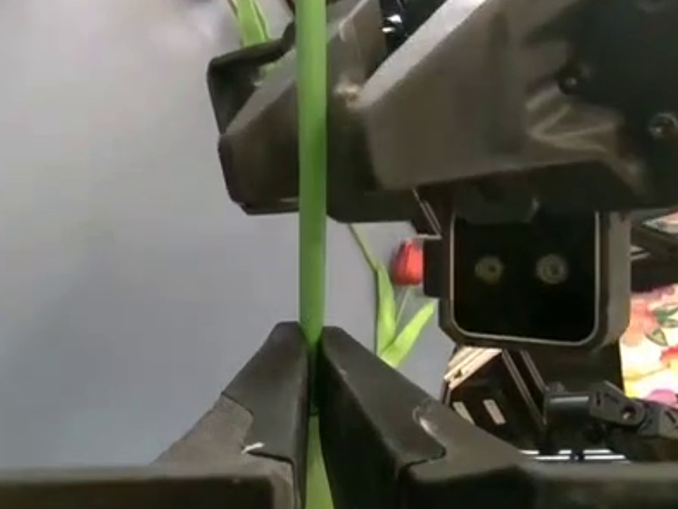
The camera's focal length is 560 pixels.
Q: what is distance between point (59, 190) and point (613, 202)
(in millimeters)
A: 252 mm
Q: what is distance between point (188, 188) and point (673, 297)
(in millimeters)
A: 2631 mm
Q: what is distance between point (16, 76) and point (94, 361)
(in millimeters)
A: 152 mm
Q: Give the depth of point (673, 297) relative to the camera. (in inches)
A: 99.4 in
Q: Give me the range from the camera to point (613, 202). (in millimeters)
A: 125 mm
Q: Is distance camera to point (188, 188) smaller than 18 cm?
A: No
